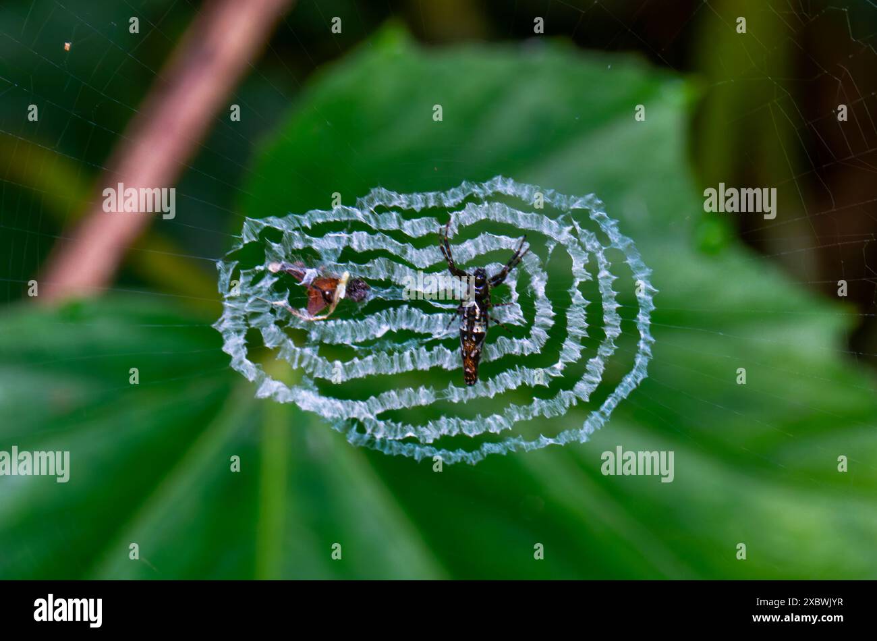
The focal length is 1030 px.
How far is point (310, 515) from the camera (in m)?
0.06
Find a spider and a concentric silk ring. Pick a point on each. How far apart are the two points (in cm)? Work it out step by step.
Spider: at (475, 304), depth ≈ 6.1 cm
Concentric silk ring: at (428, 324), depth ≈ 6.0 cm
Gap in the image plane ≈ 0.3 cm
Depth gap = 6.1 − 6.0 = 0.1 cm
Straight-line distance = √(gap in the image plane² + depth gap²) = √(0.3² + 0.1²) = 0.3 cm
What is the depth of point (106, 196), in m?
0.06
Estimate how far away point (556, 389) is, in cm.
6.0
